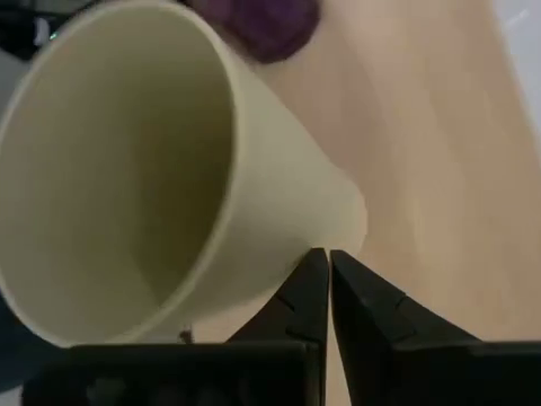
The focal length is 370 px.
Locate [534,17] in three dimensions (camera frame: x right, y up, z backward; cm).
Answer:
(22.1, 15.5, -28.5)

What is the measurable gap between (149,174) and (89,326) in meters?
0.05

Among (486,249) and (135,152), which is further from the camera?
(486,249)

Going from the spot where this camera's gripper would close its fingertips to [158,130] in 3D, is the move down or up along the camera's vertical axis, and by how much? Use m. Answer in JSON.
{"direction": "up", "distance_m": 0.041}

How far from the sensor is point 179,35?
87mm

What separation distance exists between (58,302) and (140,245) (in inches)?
1.42

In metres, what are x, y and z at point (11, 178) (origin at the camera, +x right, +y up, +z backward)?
(-0.063, 0.006, -0.095)

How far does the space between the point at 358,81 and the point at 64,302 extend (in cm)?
16.4

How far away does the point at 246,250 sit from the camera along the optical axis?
7.8 centimetres

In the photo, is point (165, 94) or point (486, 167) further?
point (486, 167)

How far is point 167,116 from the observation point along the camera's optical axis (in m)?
0.12

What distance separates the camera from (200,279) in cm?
7.0

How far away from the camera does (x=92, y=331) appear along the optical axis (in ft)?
0.28

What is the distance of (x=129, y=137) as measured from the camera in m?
0.12

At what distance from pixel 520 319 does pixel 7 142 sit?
188 mm

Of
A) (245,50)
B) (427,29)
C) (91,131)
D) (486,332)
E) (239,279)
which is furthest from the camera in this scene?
(245,50)

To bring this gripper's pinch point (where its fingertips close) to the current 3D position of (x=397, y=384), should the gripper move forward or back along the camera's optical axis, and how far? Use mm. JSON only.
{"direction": "back", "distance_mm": 51}

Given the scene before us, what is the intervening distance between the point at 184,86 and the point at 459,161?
12.6cm

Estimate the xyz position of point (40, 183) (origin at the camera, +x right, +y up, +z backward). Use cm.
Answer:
(-6.0, 0.5, -10.0)

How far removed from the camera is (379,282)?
81mm

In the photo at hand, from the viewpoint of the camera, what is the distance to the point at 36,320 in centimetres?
7.9

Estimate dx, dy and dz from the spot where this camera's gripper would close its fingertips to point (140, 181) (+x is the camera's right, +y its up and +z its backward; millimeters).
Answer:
(-62, 26, -15)

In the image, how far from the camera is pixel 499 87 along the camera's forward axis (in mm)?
158

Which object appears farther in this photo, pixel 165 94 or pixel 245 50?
pixel 245 50

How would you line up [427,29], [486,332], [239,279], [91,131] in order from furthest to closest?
[427,29], [486,332], [91,131], [239,279]

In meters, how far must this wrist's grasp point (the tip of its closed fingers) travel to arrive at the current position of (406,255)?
0.08

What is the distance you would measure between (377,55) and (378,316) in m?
0.16
